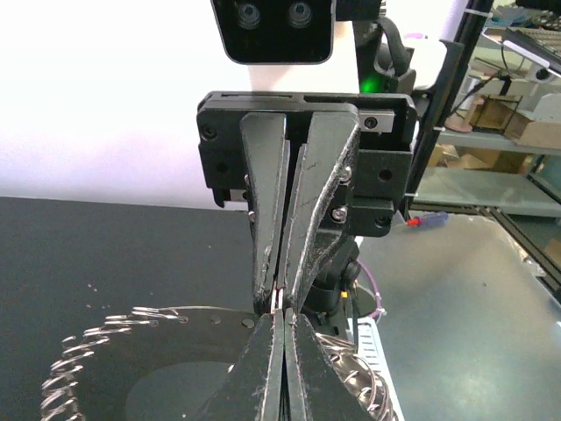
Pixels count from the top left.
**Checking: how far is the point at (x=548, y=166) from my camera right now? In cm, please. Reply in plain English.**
In camera coordinates, the point at (x=548, y=166) has a depth of 266.9 cm.

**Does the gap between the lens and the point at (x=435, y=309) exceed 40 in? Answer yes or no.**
No.

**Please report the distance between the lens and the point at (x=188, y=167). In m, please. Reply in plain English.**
The distance between the lens and the point at (x=188, y=167) is 0.734 m.

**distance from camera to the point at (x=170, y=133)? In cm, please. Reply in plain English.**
The distance between the lens and the point at (x=170, y=133) is 68.6 cm.

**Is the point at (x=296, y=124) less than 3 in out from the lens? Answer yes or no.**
No.

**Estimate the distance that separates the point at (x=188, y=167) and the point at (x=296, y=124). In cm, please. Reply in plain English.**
The point at (x=296, y=124) lies at a distance from the point at (x=188, y=167) of about 62.6 cm.

